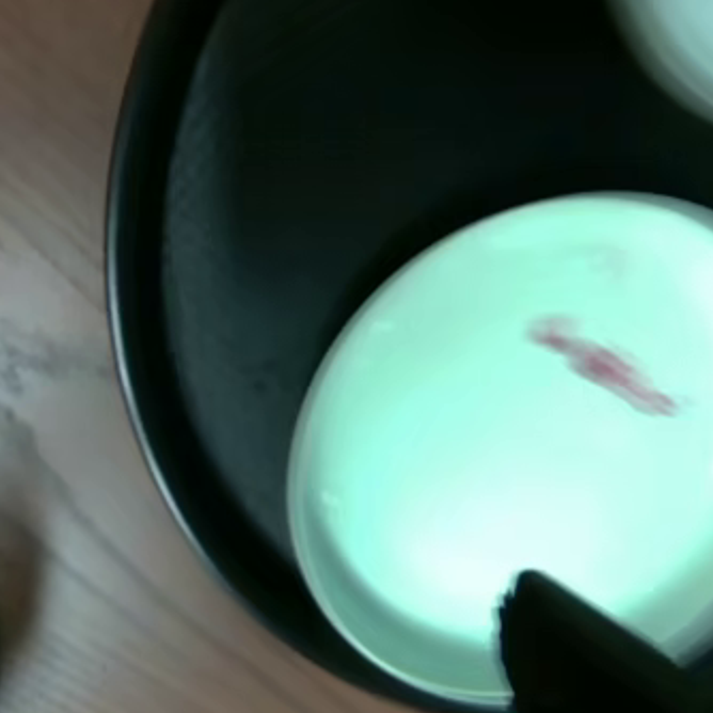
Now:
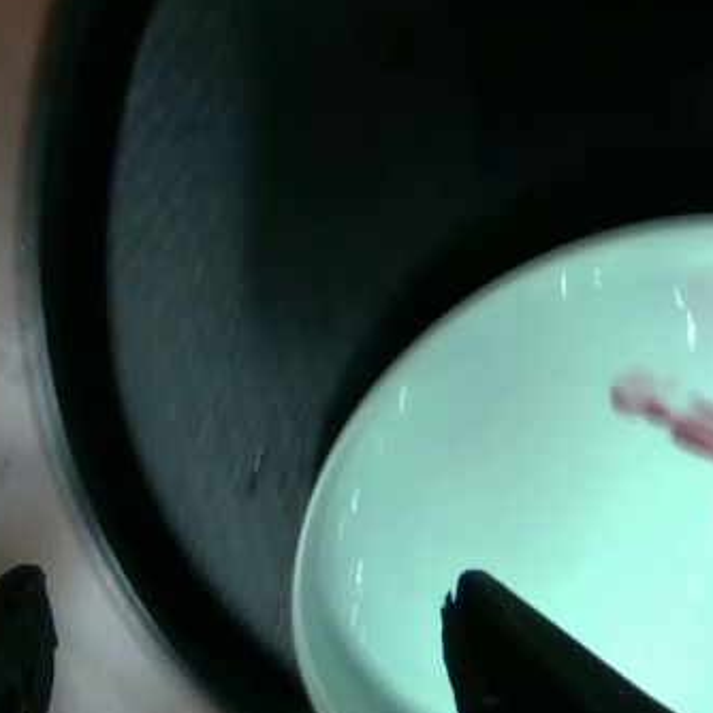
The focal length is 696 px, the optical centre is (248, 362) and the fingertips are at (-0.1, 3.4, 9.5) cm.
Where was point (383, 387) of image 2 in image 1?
[364, 321]
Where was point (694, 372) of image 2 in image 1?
[588, 315]
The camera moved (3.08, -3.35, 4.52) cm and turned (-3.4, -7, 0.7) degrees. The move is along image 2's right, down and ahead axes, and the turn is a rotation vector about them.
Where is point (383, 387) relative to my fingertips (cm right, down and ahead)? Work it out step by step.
Same point in image 1: (364, 321)
Lens distortion: small
With the camera's turn undone = (364, 321) rotated by (3.4, 7, -0.7) degrees = (454, 276)
Parallax in y = 276 - 387 = -111 px
Pixels from centre = 276 - 362 = -86 px
Depth = (focal length × move down - pixels from centre × move ahead) / parallax = (696 × (-3.35) - (-86) × 4.52) / (-111) = (-2331.6 - (-388.72)) / (-111) = -1942.88 / (-111) = 17.5 cm
Right of the camera = (x - centre x) × depth / focal length = (383 - 248) × 17.5 / 696 = 3.4 cm
Down from the camera = (y - centre y) × depth / focal length = (387 - 362) × 17.5 / 696 = 0.6 cm
From the fingertips = (right, down, depth) - fingertips = (3.4, 0.6, 17.5) - (-0.1, 3.4, 9.5) = (3.5, -2.8, 8.0) cm
Between the fingers? no
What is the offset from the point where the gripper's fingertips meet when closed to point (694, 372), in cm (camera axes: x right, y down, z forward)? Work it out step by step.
Same point in image 1: (588, 315)
Lens distortion: small
With the camera's turn undone = (588, 315) rotated by (3.4, 7, -0.7) degrees = (702, 263)
Parallax in y = 263 - 372 = -109 px
Pixels from centre = 263 - 362 = -99 px
Depth = (focal length × move down - pixels from centre × move ahead) / parallax = (696 × (-3.35) - (-99) × 4.52) / (-109) = (-2331.6 - (-447.48)) / (-109) = -1884.12 / (-109) = 17.3 cm
Right of the camera ≈ 11.3 cm
Down from the camera ≈ 0.3 cm
From the fingertips = (right, down, depth) - fingertips = (11.3, 0.3, 17.3) - (-0.1, 3.4, 9.5) = (11.4, -3.1, 7.8) cm
Between the fingers? no
